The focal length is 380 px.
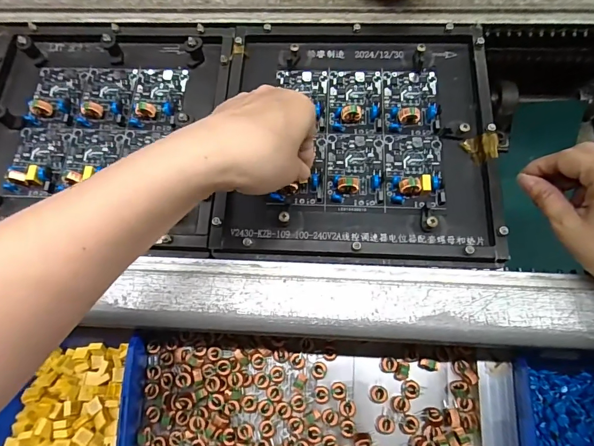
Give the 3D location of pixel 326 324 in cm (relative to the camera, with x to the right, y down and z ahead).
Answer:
(2.0, 7.0, 26.4)

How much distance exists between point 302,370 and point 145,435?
0.150 m

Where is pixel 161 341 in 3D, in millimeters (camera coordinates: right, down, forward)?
(-130, 114, 368)

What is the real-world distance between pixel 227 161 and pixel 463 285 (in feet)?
0.601

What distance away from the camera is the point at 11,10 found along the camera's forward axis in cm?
36.8

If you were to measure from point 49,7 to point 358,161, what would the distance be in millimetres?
330

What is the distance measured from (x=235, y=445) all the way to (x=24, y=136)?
1.067 ft

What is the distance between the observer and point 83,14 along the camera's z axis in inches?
14.40

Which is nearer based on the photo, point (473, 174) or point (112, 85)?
point (473, 174)

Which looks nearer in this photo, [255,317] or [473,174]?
[255,317]

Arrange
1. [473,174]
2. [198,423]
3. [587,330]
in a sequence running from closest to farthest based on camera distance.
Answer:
[587,330], [473,174], [198,423]

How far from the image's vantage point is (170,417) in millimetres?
348

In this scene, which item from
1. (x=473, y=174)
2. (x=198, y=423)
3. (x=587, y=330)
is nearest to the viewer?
(x=587, y=330)

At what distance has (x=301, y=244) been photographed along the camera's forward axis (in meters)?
0.285

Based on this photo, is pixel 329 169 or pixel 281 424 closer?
pixel 329 169

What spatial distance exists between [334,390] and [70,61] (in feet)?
1.285

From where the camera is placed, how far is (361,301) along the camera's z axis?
26.7 centimetres

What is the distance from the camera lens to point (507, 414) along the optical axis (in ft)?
1.073

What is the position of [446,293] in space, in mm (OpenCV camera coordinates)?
(103, 48, 264)

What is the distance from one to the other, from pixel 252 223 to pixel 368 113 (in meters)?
0.135

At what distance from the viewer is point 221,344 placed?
0.361 meters

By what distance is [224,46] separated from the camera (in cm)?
34.3

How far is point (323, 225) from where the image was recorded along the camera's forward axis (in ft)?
0.978
